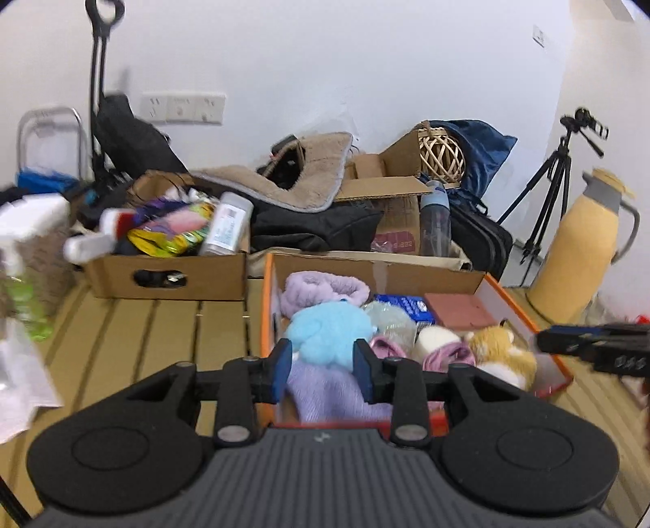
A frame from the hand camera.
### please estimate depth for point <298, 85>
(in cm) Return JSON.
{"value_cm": 75.0}

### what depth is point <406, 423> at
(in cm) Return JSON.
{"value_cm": 6.3}

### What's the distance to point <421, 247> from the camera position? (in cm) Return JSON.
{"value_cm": 61.6}

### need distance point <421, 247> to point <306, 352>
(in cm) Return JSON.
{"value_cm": 43.4}

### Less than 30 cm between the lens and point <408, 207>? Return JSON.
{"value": false}

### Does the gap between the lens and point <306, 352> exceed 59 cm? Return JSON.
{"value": false}

